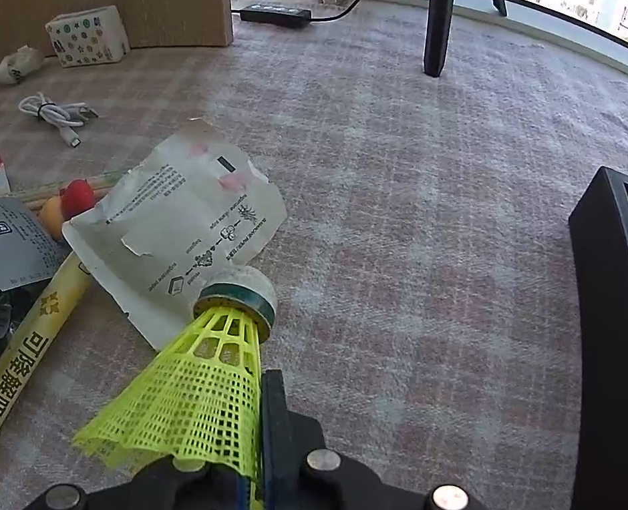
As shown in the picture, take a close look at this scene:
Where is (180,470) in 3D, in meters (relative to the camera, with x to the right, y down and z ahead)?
(-0.024, 0.041, 0.067)

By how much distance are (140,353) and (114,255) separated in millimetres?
46

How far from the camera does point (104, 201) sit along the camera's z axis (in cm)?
16.9

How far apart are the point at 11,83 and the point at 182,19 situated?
0.198 m

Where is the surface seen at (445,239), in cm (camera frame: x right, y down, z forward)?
(6.8, -0.8, 20.5)

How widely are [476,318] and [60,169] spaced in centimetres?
26.9

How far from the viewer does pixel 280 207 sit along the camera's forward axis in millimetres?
204

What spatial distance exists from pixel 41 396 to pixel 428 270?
197mm

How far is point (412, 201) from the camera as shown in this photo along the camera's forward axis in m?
0.218

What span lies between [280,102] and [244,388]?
0.718ft

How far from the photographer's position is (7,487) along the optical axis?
12.8cm

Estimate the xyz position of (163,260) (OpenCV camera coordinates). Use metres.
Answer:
(-0.065, 0.002, 0.171)

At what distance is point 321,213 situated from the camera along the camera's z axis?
21.3 centimetres

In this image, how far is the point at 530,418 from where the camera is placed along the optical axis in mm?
155

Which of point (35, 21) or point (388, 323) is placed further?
point (35, 21)

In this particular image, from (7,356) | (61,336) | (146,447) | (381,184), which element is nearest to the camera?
(146,447)

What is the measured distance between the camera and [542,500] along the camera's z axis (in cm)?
13.4

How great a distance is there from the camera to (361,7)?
35.7 centimetres

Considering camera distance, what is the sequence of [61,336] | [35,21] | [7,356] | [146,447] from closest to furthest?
[146,447], [7,356], [61,336], [35,21]

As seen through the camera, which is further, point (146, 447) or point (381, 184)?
point (381, 184)

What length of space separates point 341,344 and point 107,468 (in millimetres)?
115

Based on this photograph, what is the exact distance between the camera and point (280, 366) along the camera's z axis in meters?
0.169
